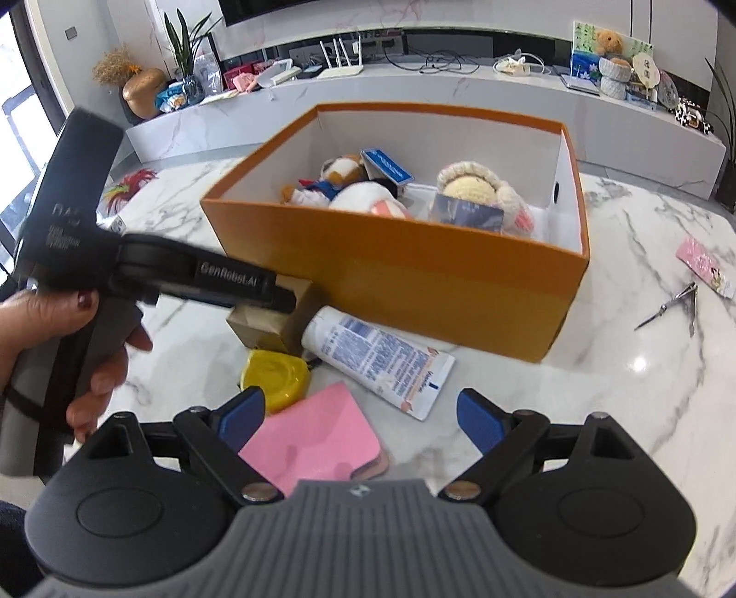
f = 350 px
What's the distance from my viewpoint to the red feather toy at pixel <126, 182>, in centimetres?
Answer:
60.5 cm
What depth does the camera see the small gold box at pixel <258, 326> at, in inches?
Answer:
9.9 in
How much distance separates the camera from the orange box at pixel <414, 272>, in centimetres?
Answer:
21.8 cm
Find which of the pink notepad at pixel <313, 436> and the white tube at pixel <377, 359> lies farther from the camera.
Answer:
the white tube
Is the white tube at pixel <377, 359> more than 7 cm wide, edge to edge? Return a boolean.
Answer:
false
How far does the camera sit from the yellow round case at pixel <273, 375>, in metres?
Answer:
0.249 m
